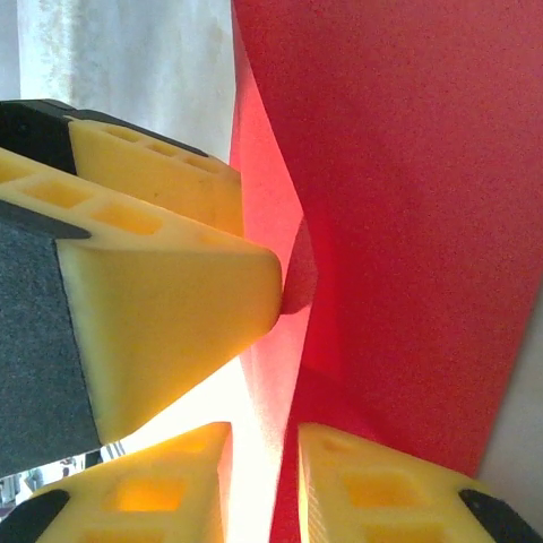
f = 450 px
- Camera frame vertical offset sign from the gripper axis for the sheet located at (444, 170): up
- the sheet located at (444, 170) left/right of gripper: right
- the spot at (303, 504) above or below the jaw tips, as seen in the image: below
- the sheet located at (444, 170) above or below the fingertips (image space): above
